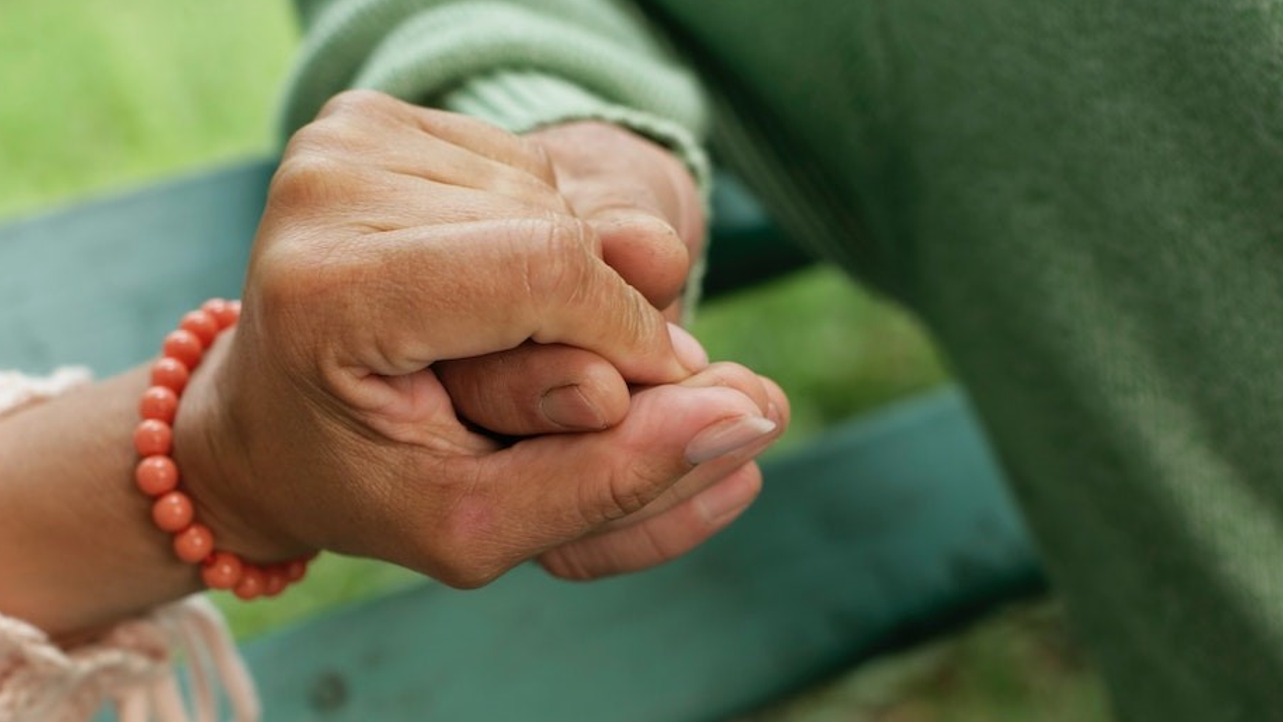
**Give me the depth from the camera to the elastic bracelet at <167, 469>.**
45.9 cm

